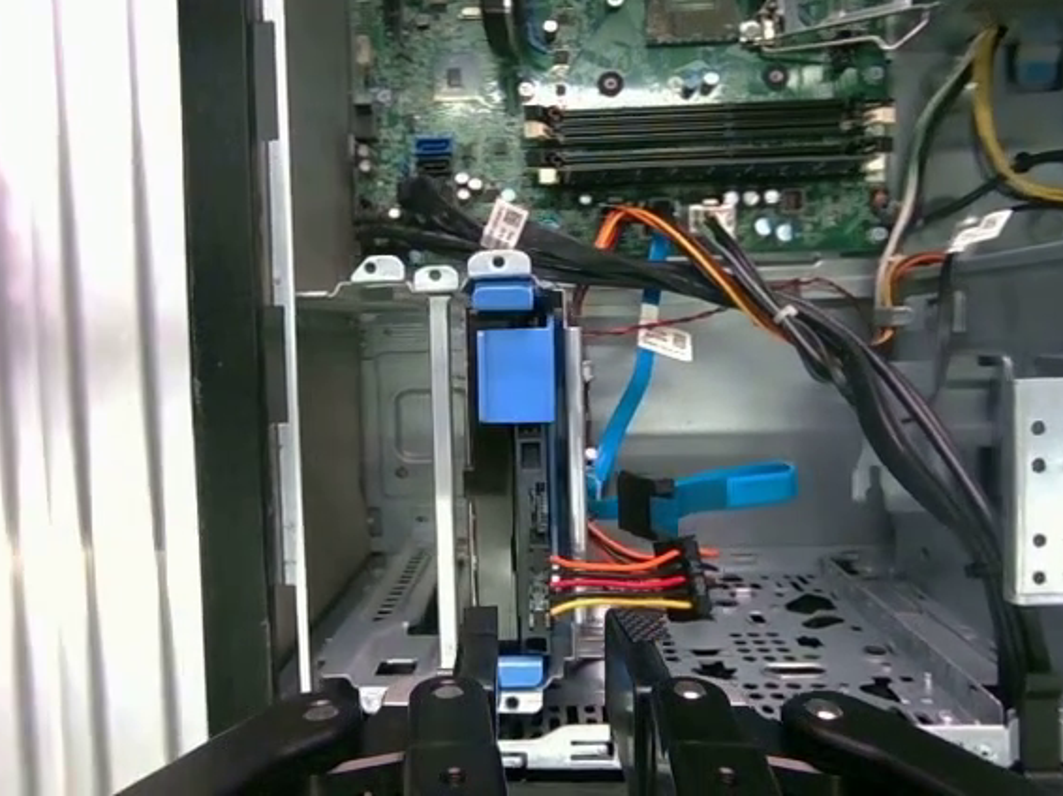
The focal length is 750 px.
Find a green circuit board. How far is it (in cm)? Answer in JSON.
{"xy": [431, 77], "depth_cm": 34.9}
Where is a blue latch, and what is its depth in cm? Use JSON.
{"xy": [519, 673], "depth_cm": 20.9}
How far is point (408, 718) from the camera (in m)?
0.10
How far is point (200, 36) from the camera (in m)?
0.19
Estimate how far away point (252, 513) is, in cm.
19.7
